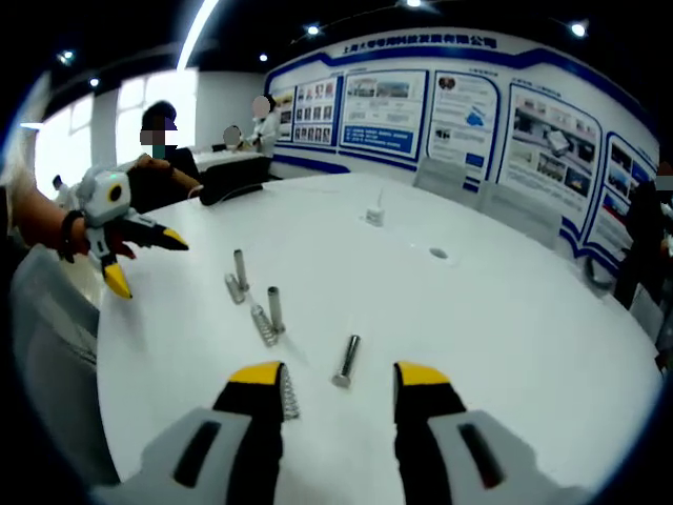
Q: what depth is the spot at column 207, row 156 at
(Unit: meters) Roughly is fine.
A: Maybe 2.05 m.
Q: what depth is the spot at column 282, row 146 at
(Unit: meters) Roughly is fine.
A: Maybe 3.71 m.
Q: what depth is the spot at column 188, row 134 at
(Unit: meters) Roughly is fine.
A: Maybe 2.99 m.
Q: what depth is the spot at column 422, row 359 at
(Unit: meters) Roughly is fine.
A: Maybe 0.21 m.
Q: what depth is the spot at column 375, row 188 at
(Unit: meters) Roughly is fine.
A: Maybe 0.86 m.
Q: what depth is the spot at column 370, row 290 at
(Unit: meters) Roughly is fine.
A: Maybe 0.31 m.
